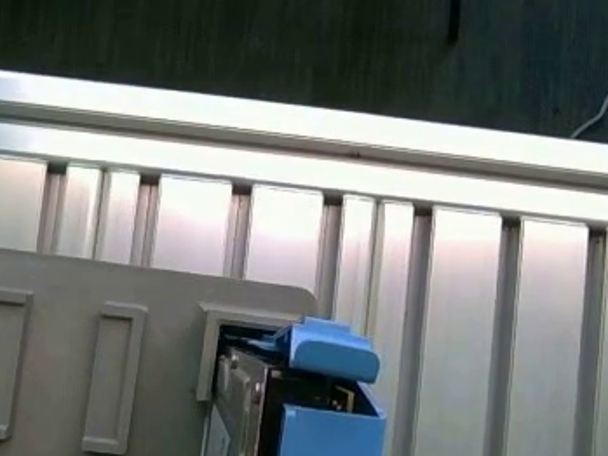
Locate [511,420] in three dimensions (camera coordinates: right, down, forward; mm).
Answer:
(89, 84, 305)

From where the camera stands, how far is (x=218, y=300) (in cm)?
28.1

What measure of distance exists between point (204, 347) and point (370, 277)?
0.264 ft

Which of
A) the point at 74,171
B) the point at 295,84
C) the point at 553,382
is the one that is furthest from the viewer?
the point at 295,84

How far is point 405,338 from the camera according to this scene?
0.303 meters

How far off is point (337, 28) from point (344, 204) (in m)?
0.973

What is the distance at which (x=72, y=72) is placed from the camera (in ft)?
3.697

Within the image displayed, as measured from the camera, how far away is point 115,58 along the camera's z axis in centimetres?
114.4

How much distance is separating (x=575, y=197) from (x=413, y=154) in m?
0.075

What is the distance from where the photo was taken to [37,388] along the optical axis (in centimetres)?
26.2

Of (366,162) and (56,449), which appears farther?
(366,162)

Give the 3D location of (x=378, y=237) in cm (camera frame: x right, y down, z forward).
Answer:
(3.2, 0.5, 30.7)

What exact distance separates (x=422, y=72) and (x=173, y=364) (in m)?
1.047

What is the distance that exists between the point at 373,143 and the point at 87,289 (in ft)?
0.453

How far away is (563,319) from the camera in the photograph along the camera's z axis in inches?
12.41

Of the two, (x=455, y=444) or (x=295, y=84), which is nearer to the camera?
(x=455, y=444)

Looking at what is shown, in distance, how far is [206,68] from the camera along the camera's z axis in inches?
46.02

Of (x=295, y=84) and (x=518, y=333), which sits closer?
(x=518, y=333)

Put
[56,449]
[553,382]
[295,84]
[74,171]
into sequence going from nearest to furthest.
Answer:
[56,449]
[74,171]
[553,382]
[295,84]

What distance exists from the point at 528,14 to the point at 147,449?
120.8cm

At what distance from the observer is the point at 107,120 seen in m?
0.294

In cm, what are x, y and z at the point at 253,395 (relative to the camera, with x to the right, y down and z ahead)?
(-1.0, 3.4, 13.9)

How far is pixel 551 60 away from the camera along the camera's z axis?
128.3 cm
